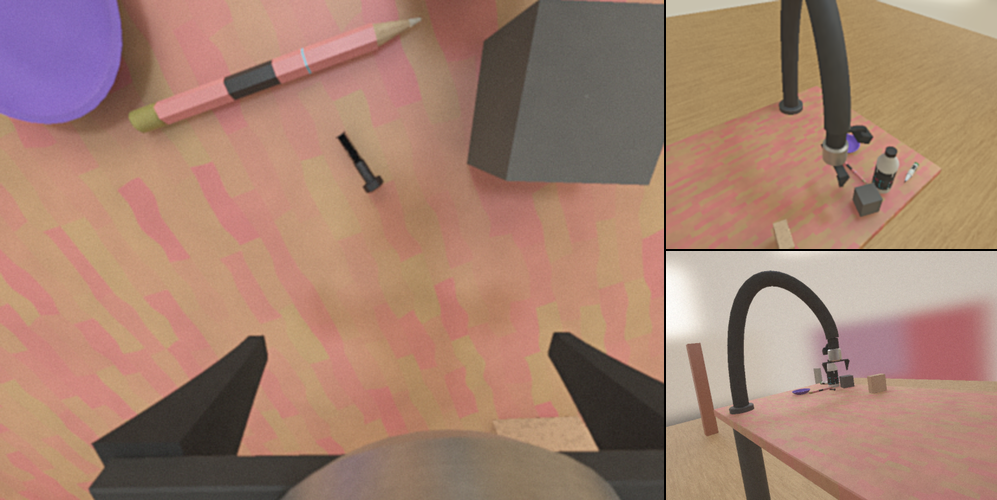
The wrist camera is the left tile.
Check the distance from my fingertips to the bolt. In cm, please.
9.3 centimetres.
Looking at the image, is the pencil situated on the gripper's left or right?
Left.
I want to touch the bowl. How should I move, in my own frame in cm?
14.7 centimetres to the left, then 9.2 centimetres up, then 8.4 centimetres forward.
